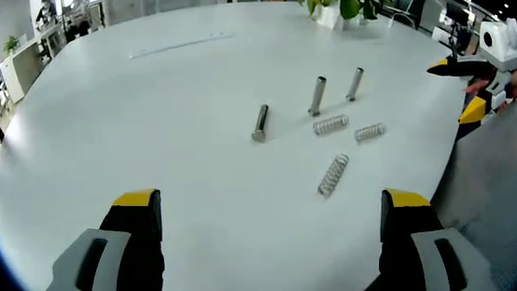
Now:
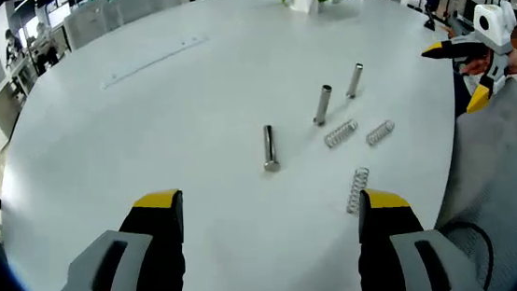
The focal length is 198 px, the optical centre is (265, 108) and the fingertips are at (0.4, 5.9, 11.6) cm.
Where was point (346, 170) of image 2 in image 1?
[327, 155]
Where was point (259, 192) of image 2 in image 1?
[242, 157]
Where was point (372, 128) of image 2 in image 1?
[363, 126]
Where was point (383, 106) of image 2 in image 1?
[380, 112]
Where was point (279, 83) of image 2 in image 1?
[287, 78]
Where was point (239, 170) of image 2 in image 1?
[230, 135]
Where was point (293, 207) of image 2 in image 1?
[268, 174]
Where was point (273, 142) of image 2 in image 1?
[266, 120]
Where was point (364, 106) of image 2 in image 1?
[360, 108]
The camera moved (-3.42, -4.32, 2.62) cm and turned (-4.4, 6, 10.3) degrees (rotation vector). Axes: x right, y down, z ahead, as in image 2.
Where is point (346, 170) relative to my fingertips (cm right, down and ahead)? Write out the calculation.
In image 1: (327, 155)
Lens distortion: too large to triangulate
Depth ≈ 20.4 cm
Right of the camera ≈ 9.2 cm
Down from the camera ≈ 7.0 cm
Offset = (right, down, depth) - fingertips = (9.2, 7.0, 20.4) - (0.4, 5.9, 11.6) = (8.8, 1.1, 8.8) cm
Between the fingers? no
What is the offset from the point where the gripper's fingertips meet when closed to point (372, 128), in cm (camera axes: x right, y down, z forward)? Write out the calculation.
In image 1: (363, 126)
Lens distortion: too large to triangulate
Depth ≈ 24.9 cm
Right of the camera ≈ 15.1 cm
Down from the camera ≈ 2.8 cm
Offset = (right, down, depth) - fingertips = (15.1, 2.8, 24.9) - (0.4, 5.9, 11.6) = (14.7, -3.1, 13.3) cm
Between the fingers? no
